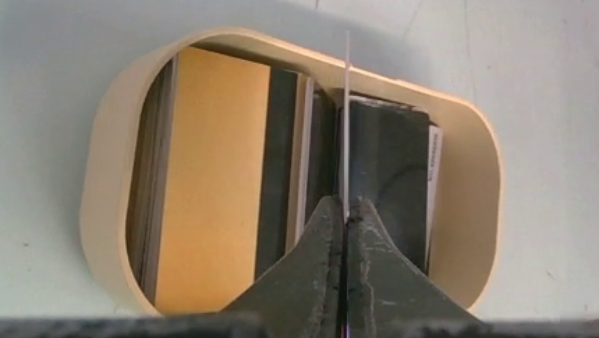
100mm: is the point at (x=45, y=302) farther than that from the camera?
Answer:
Yes.
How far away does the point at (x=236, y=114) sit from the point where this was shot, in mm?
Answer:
206
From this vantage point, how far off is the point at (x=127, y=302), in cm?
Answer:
18.9
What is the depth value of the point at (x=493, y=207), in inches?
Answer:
11.4
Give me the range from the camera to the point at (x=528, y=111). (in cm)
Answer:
38.4
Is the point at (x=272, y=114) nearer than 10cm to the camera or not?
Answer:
No.
